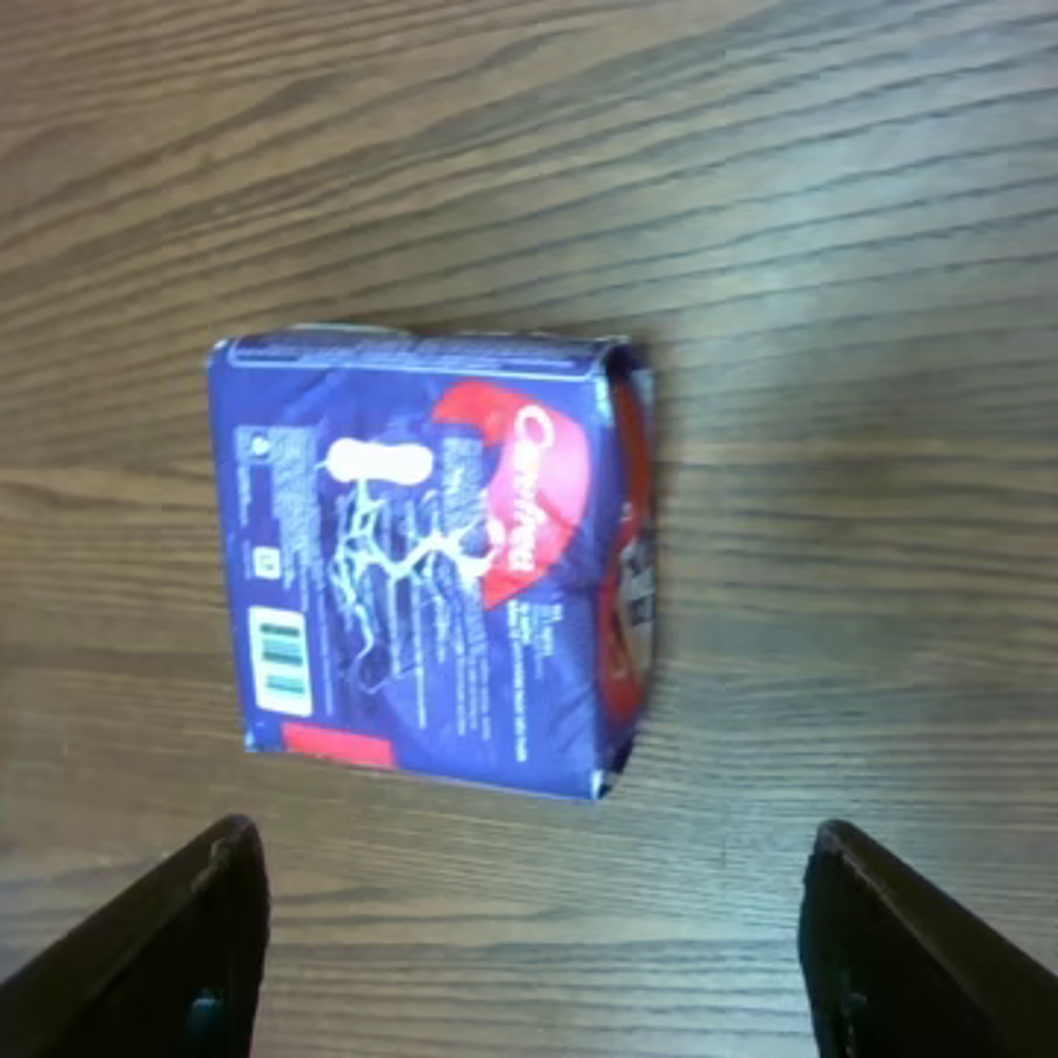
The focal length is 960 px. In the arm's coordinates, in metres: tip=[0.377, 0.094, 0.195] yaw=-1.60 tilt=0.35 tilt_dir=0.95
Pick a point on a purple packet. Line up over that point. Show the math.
Purple packet: pixel (436, 504)
Spot straight below the gripper: (728, 488)
Offset right in the image ≈ -0.070 m
Offset up in the image ≈ 0.002 m
Image right, in the arm's axes = (cos(yaw), sin(yaw)) = (cos(-1.60), sin(-1.60)) = (-0.029, -1.000)
Image up, in the arm's axes = (-sin(yaw), cos(yaw)) = (1.000, -0.029)
Move = offset right × image right + offset up × image up = -0.070 × (-0.029, -1.000) + 0.002 × (1.000, -0.029) = (0.004, 0.070) m
New position = tip + move = (0.377, 0.094) + (0.004, 0.070) = (0.381, 0.164) m
Distance to move = √(0.004² + 0.070²) = 0.070 m
Lined up to begin with (within 0.02 m)? 0.070 ≥ 0.02, so no
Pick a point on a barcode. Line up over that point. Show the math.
Barcode: pixel (280, 633)
Spot straight below the gripper: (728, 488)
Offset right in the image ≈ -0.122 m
Offset up in the image ≈ -0.041 m
Image right, in the arm's axes = (cos(yaw), sin(yaw)) = (cos(-1.60), sin(-1.60)) = (-0.029, -1.000)
Image up, in the arm's axes = (-sin(yaw), cos(yaw)) = (1.000, -0.029)
Move = offset right × image right + offset up × image up = -0.122 × (-0.029, -1.000) + (-0.041) × (1.000, -0.029) = (-0.037, 0.123) m
New position = tip + move = (0.377, 0.094) + (-0.037, 0.123) = (0.340, 0.217) m
Distance to move = √((-0.037)² + 0.123²) = 0.128 m
Lined up to begin with (within 0.02 m)? 0.128 ≥ 0.02, so no
